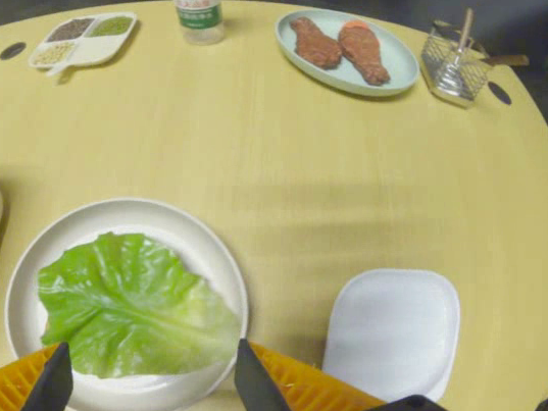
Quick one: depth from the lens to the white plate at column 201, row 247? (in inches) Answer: 11.0 inches
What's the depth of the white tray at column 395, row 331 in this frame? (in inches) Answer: 10.6 inches
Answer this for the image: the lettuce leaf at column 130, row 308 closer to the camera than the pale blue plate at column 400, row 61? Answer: Yes
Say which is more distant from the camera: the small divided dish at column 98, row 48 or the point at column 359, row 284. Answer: The small divided dish at column 98, row 48
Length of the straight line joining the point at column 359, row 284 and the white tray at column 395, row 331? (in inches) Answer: 2.5 inches
